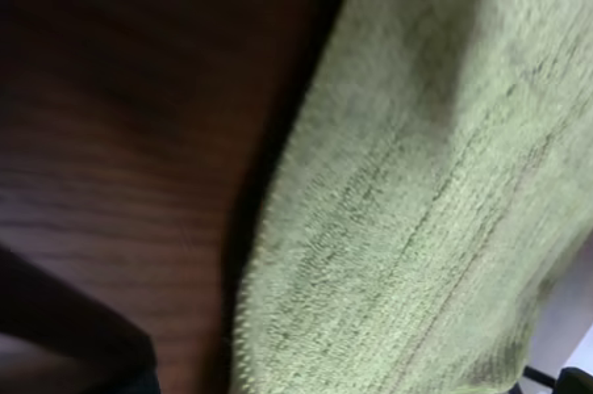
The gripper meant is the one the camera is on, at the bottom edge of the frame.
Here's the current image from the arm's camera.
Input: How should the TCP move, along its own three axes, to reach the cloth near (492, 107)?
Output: right 5 cm / up 5 cm / forward 8 cm
